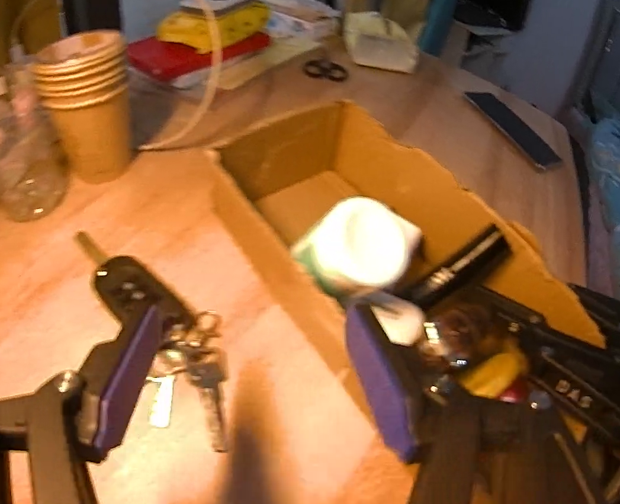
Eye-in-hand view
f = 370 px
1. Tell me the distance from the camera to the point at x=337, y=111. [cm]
26.0 centimetres
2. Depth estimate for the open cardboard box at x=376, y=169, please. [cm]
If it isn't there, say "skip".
27.0 centimetres
